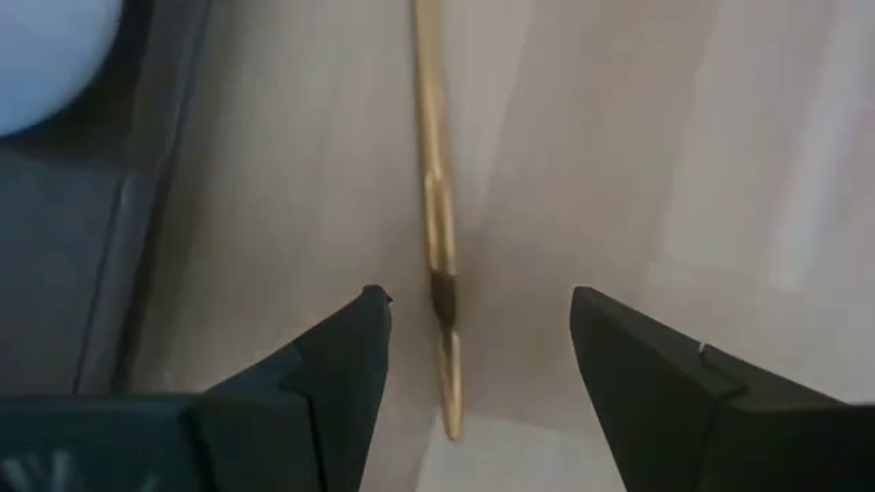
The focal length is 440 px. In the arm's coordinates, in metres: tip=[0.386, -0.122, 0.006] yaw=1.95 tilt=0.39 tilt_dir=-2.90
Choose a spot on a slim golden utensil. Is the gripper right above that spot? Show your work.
Slim golden utensil: pixel (435, 220)
Going straight down, the gripper lands at: (473, 315)
Offset right in the image ~ -0.010 m
Offset up in the image ~ 0.026 m
Image right, in the arm's axes = (cos(yaw), sin(yaw)) = (cos(1.95), sin(1.95)) = (-0.370, 0.929)
Image up, in the arm's axes = (-sin(yaw), cos(yaw)) = (-0.929, -0.370)
Move = offset right * image right + offset up * image up = -0.010 * (-0.370, 0.929) + 0.026 * (-0.929, -0.370) = (-0.020, -0.019) m
Goal = tip + move = (0.386, -0.122) + (-0.020, -0.019) = (0.366, -0.141) m
Distance to move = sqrt((-0.020)**2 + (-0.019)**2) = 0.028 m
Lined up (within 0.02 m)? 0.028 >= 0.02, so no
